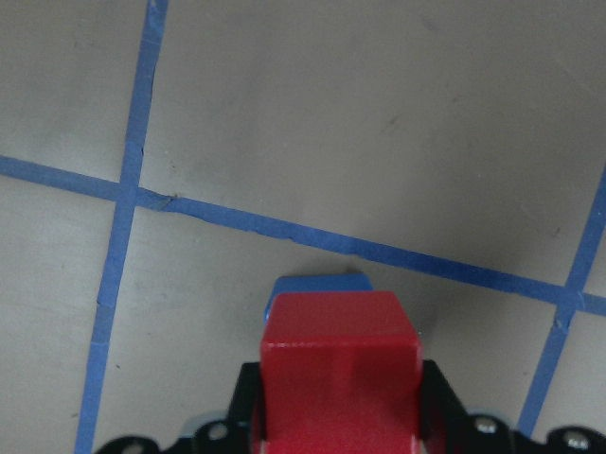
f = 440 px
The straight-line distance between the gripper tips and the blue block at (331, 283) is 6.4 centimeters.
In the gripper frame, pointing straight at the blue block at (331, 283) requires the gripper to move up.
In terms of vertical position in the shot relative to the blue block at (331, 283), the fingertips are further down.
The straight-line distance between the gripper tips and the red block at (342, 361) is 2.6 centimeters.
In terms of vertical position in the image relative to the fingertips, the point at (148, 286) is further up.
